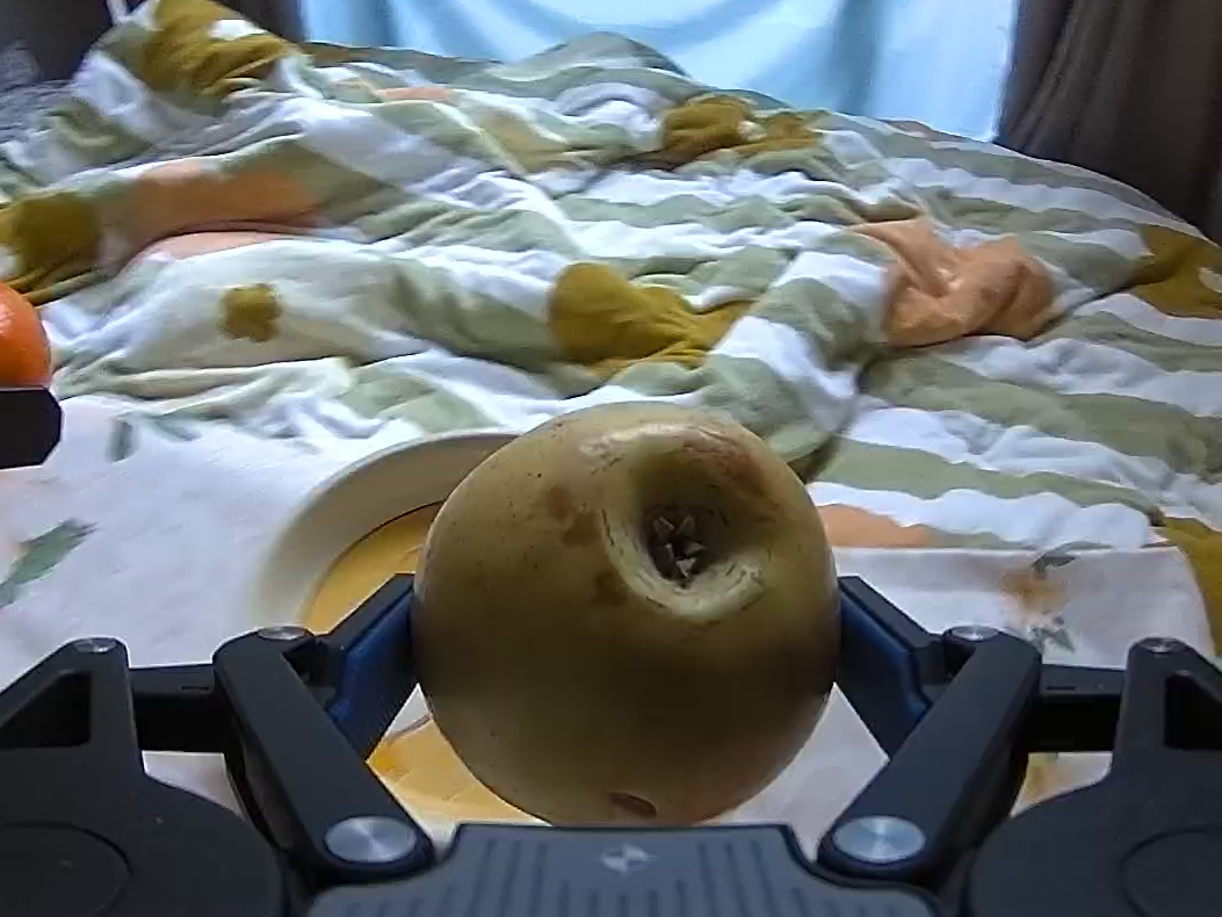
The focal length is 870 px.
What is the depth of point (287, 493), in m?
0.409
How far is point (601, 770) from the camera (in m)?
0.102
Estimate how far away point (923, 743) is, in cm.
7.0
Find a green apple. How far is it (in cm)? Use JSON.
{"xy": [624, 590], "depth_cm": 10.1}
